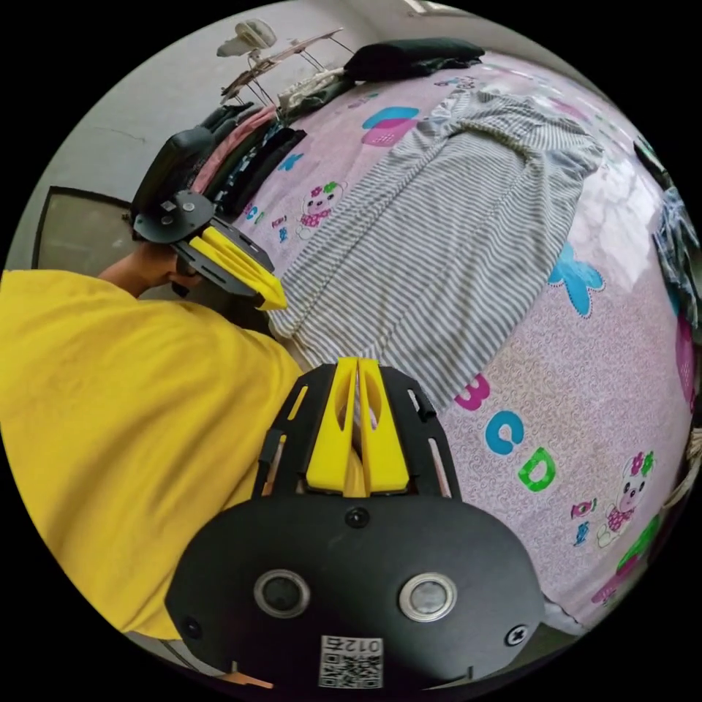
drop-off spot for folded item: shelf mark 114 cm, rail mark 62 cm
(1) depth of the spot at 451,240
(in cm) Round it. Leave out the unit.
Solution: 21
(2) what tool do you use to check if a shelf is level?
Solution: a spirit level
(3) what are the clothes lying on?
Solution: they're on a pinkish surface printed with colourful cartoons and letters.
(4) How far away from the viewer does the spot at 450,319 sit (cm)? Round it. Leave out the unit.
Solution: 19
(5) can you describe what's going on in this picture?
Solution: a striped garment is laid out on a covered surface, with two black grippers with yellow jaws nearby. someone in yellow is holding one of the grippers at the left. more clothes, many of them dark, are piled around the far edge.
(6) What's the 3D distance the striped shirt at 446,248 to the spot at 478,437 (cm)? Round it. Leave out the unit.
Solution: 21
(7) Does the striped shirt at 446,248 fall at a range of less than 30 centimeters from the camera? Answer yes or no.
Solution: yes
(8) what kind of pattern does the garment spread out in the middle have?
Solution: it has thin grey and white stripes.
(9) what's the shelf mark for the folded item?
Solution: the shelf mark is 114 cm.
